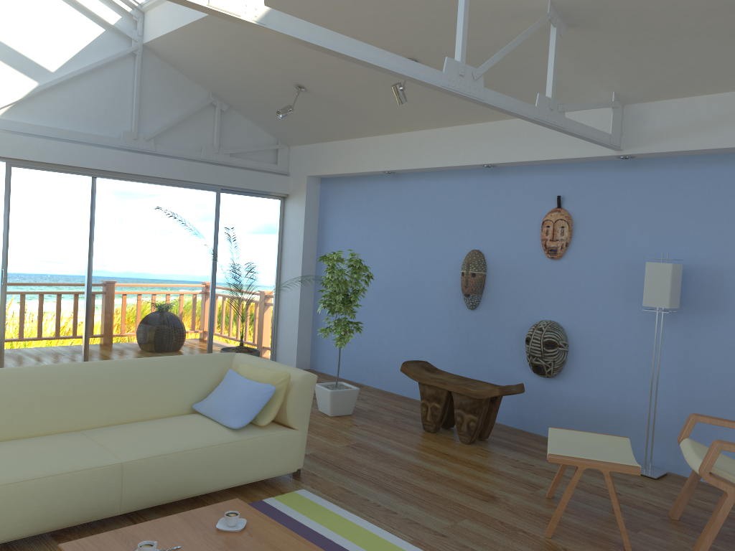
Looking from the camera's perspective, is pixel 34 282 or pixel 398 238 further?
pixel 398 238

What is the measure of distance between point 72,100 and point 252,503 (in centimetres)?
418

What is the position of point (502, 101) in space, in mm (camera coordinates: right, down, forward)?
(749, -964, 3524)

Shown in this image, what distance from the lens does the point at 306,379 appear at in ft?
12.6

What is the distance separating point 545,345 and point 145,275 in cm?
388

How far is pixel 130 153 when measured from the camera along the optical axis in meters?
6.05

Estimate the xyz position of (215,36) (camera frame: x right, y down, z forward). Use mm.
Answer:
(-1314, -2065, 5508)

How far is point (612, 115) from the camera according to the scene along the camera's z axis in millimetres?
4404

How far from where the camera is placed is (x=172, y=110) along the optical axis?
252 inches

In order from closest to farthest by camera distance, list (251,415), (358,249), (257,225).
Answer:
1. (251,415)
2. (358,249)
3. (257,225)

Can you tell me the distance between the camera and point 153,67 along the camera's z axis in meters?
6.24

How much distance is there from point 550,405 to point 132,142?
177 inches

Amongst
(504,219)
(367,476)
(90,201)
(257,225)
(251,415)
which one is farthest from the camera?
(257,225)

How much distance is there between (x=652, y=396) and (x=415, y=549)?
7.84 feet

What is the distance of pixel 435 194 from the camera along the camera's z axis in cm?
603

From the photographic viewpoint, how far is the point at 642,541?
3.29 meters

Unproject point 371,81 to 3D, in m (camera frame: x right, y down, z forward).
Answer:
(0.03, -1.63, 5.35)

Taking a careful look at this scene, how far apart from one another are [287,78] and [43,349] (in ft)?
10.8

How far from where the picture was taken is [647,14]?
3.63 metres

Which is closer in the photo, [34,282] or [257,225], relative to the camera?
[34,282]

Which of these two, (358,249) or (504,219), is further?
(358,249)

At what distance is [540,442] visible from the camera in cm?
497

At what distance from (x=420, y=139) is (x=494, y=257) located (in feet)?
4.34
